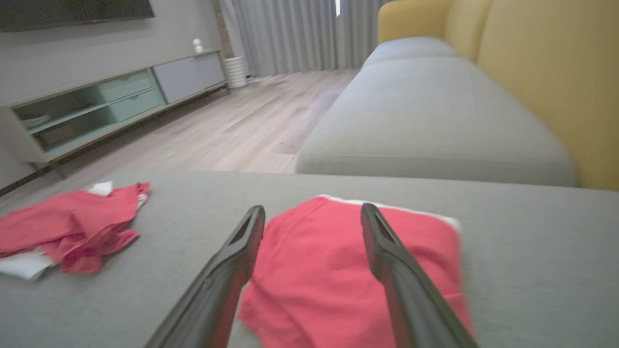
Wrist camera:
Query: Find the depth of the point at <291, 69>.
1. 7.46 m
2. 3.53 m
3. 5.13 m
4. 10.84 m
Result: 2
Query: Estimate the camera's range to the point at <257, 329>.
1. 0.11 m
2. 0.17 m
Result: 2
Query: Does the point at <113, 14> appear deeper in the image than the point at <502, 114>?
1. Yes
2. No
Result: 1
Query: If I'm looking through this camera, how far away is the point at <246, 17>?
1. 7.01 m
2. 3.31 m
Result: 2
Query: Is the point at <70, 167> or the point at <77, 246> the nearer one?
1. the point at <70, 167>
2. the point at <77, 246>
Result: 2
